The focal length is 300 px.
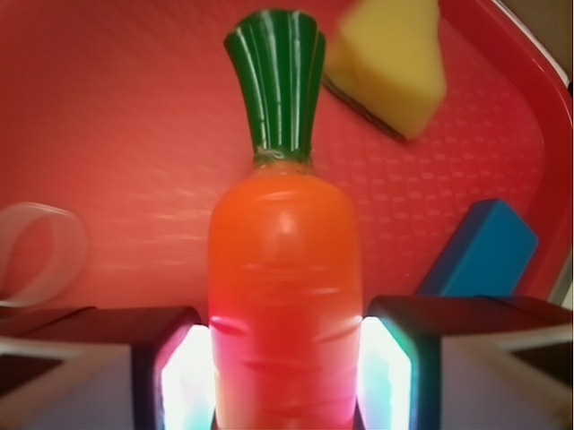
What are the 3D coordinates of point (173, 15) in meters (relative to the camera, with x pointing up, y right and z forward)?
(0.086, -0.042, 0.119)

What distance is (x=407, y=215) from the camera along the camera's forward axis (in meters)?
0.126

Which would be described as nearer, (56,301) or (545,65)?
(56,301)

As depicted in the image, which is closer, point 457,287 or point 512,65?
point 457,287

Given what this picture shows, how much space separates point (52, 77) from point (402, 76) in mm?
132

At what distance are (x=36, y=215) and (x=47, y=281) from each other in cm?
2.5

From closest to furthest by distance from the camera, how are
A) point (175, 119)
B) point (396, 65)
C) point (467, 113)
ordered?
point (396, 65) → point (175, 119) → point (467, 113)

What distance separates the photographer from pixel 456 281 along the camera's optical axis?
11.1cm

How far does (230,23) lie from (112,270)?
0.112 m

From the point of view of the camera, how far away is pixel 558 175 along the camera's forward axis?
0.132m

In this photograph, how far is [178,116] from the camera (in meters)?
0.116

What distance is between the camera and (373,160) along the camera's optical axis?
4.96 inches

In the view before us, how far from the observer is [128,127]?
0.369ft

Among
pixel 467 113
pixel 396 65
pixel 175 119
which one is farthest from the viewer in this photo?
pixel 467 113

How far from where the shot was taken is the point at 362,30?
0.093m

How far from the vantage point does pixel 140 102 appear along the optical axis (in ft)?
0.373

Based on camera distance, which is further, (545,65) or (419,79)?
(545,65)

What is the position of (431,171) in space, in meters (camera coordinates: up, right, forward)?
(0.021, 0.071, 0.130)

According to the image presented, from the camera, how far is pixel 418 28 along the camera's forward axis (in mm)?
96

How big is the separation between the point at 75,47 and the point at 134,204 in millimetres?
70

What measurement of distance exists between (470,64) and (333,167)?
0.311 ft

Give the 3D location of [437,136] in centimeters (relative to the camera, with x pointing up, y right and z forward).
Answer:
(3.8, 7.5, 13.2)

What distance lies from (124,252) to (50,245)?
27 millimetres
